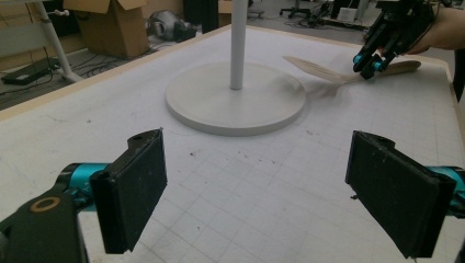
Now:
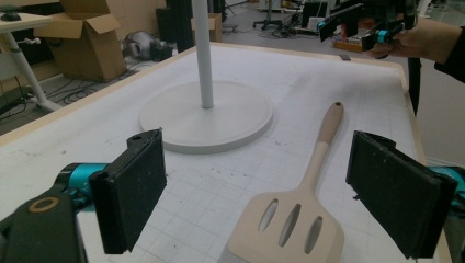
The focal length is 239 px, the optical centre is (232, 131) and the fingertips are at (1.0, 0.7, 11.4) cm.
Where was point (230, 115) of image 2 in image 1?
[260, 99]
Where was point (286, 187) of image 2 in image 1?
[317, 179]
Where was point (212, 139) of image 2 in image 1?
[240, 122]
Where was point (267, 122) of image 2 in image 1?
[298, 109]
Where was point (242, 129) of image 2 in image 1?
[272, 115]
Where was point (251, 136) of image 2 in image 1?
[281, 122]
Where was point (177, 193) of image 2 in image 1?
[201, 173]
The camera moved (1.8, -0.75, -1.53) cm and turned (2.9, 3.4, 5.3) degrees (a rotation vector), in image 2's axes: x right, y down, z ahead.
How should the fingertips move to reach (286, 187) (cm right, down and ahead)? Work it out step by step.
In image 1: (317, 179)
Lens distortion: small
Corrected for the turn = (317, 179) rotated by (-2.9, -3.4, -5.3) degrees = (307, 183)
Shift in x = 307 − 286 = 21 px
Pixels from centre = 307 − 232 = 75 px
Depth = (focal length × move right − pixels from centre × move ahead) ÷ shift = (239 × 1.8 − 75 × (-1.53)) ÷ 21 = (430.2 − (-114.75)) ÷ 21 = 544.95 ÷ 21 = 26.0 cm
Right of the camera = (x − centre x) × depth ÷ focal length = (286 − 232) × 26.0 ÷ 239 = 5.9 cm
Down from the camera = (y − centre y) × depth ÷ focal length = (187 − 131) × 26.0 ÷ 239 = 6.1 cm
Offset = (right, down, depth) − fingertips = (5.9, 6.1, 26.0) − (1.0, 0.7, 11.4) = (4.9, 5.4, 14.6) cm
Between the fingers? no
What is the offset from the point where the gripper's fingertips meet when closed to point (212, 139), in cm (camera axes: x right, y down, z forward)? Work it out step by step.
In image 1: (240, 122)
Lens distortion: small
Corrected for the turn = (240, 122) rotated by (-2.9, -3.4, -5.3) degrees = (226, 134)
Shift in x = 226 − 212 = 14 px
Pixels from centre = 226 − 232 = -6 px
Depth = (focal length × move right − pixels from centre × move ahead) ÷ shift = (239 × 1.8 − (-6) × (-1.53)) ÷ 14 = (430.2 − 9.18) ÷ 14 = 421.02 ÷ 14 = 30.1 cm
Right of the camera = (x − centre x) × depth ÷ focal length = (212 − 232) × 30.1 ÷ 239 = -2.5 cm
Down from the camera = (y − centre y) × depth ÷ focal length = (139 − 131) × 30.1 ÷ 239 = 1.0 cm
Offset = (right, down, depth) − fingertips = (-2.5, 1.0, 30.1) − (1.0, 0.7, 11.4) = (-3.5, 0.3, 18.7) cm
Between the fingers? no
